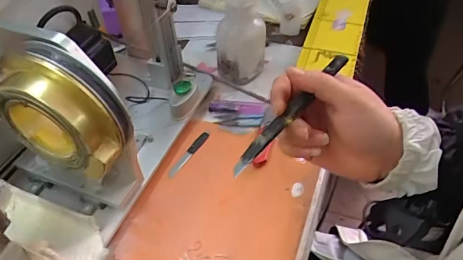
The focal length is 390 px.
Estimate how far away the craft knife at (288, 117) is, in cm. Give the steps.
Edge pixels: (233, 169), (346, 56)
Actual span across the view ≈ 12.8 cm
Apparent span = √((346 - 233)² + (169 - 56)²) = 160 px
Distance from the camera = focal length × actual span / apparent span = 390 × 12.8 / 160 = 31.2 cm
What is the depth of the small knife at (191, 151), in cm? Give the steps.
Edge pixels: (208, 132), (168, 175)
Actual span across the view ≈ 7.3 cm
Apparent span = √((208 - 168)² + (175 - 132)²) = 59 px
Distance from the camera = focal length × actual span / apparent span = 390 × 7.3 / 59 = 48.3 cm
